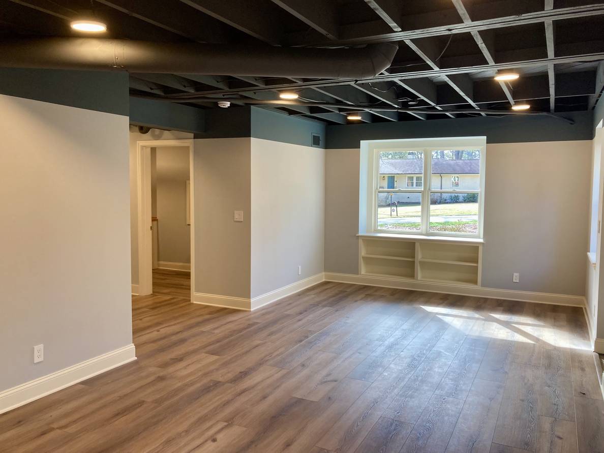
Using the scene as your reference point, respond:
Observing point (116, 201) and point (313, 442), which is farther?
point (116, 201)

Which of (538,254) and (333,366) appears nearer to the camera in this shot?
(333,366)

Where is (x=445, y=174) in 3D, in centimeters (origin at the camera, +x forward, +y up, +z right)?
(735, 80, 219)

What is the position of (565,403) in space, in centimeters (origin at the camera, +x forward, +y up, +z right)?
(351, -129, 193)

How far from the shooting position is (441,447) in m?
2.89

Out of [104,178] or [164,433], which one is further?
[104,178]

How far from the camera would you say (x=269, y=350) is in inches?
180

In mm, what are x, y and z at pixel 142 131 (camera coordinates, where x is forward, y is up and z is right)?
(6418, 1272, -2139)

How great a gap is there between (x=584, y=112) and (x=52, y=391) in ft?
21.6

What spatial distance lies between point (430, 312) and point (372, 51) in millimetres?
3758

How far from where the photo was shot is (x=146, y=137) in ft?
21.2

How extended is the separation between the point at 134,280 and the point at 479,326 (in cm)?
457

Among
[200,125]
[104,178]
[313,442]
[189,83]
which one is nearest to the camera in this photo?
[313,442]

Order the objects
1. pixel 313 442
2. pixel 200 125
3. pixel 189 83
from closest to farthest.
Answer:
pixel 313 442, pixel 189 83, pixel 200 125

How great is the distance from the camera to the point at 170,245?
8898 mm

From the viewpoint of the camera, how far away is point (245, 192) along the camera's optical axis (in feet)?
19.3

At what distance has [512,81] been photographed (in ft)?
17.0

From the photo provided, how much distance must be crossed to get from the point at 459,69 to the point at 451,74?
0.59 meters

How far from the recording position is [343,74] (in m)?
3.19

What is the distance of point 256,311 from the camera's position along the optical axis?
234 inches

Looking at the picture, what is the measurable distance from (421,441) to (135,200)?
5050 mm

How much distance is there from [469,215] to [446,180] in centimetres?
64

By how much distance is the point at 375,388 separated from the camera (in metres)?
3.74
